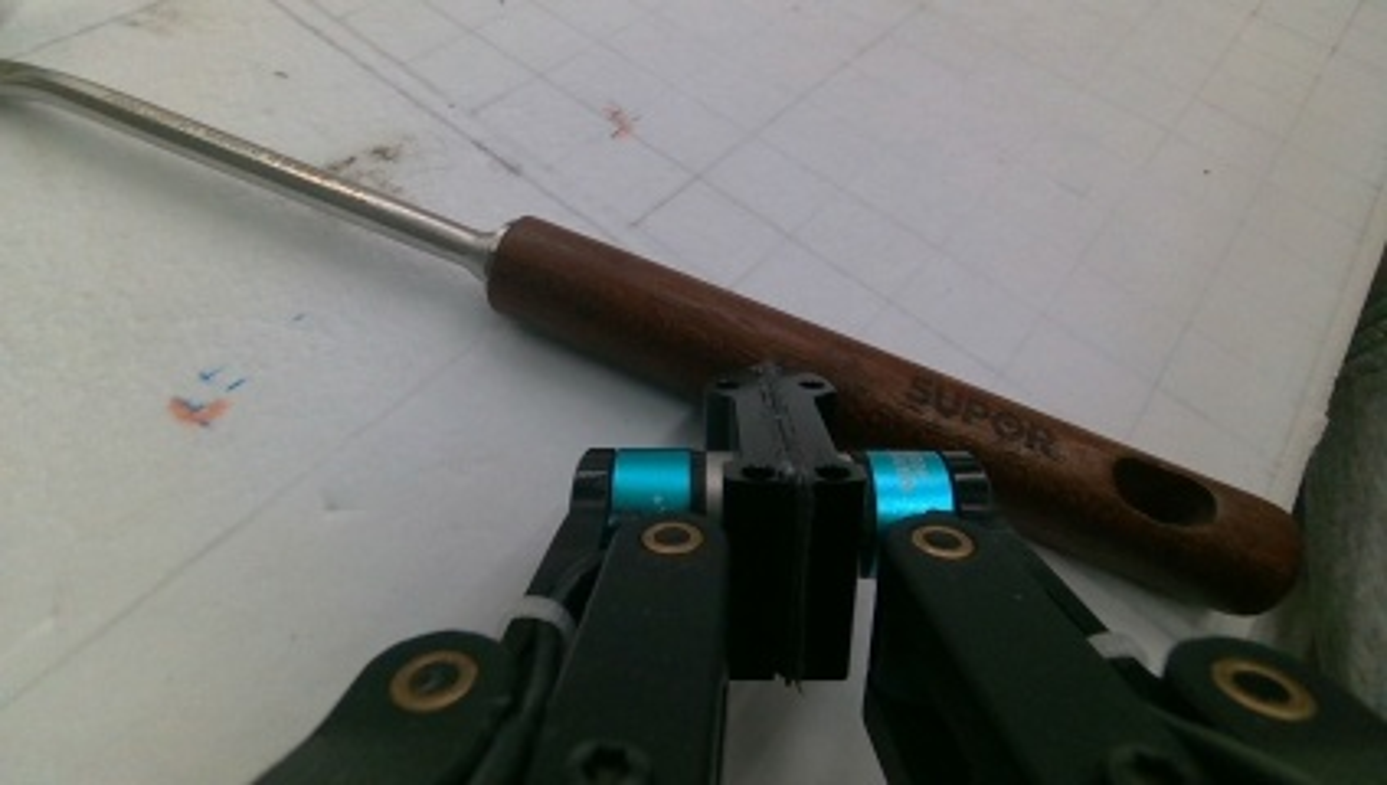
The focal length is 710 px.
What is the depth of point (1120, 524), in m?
0.10
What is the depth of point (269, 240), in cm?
13.1
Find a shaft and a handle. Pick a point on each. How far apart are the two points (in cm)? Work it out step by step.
Shaft: at (119, 109), depth ≈ 14.1 cm
Handle: at (1202, 541), depth ≈ 10.3 cm
Offset across the image ≈ 20.5 cm
Depth offset = 14.1 - 10.3 = 3.8 cm
Total distance = √(offset across the image² + depth offset²) = √(20.5² + 3.8²) = 20.8 cm
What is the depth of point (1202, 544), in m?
0.10
